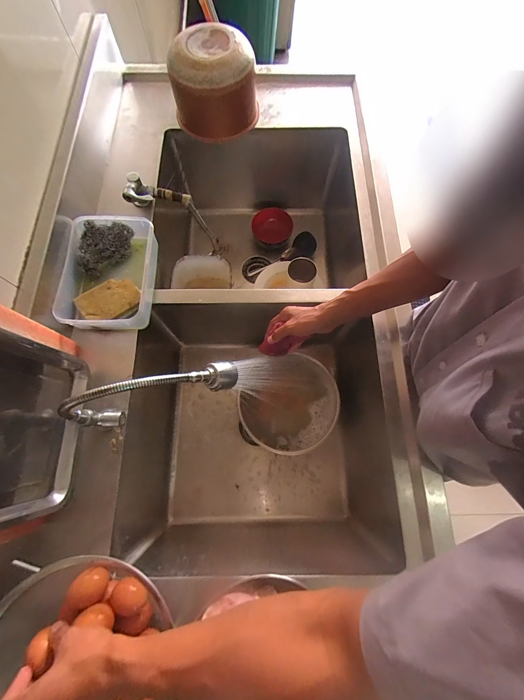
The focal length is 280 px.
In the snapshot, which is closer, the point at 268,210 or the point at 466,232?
the point at 466,232

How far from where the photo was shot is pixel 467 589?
17.3 centimetres

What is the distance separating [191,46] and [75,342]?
0.757 m

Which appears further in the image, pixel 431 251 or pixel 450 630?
pixel 431 251

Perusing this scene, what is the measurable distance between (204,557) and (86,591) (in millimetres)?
198

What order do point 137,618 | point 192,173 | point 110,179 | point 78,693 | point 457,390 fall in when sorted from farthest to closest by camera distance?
point 192,173 → point 110,179 → point 137,618 → point 78,693 → point 457,390

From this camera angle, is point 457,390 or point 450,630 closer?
point 450,630

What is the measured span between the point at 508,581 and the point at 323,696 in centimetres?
17.1

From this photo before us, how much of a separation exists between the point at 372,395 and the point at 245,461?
386 mm

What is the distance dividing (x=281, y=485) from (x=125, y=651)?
1.649ft

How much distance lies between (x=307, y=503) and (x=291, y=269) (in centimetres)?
64.2

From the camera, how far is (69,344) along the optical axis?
53.4 centimetres

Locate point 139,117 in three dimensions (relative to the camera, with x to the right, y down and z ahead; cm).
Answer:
(-36.5, -69.4, 82.2)

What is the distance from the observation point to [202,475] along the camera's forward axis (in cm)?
74.4

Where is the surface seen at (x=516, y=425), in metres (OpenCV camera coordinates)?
(0.181, 0.053, 0.196)

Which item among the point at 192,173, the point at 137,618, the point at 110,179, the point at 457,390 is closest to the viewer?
the point at 457,390

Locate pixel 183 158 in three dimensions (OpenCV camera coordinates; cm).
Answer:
(-24.5, -60.0, 86.4)

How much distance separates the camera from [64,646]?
322 mm

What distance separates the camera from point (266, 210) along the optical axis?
95.4cm

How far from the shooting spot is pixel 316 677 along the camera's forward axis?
0.221 meters

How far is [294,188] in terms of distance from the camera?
0.985 m

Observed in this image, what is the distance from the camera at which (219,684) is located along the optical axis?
0.824 feet

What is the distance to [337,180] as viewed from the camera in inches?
34.49
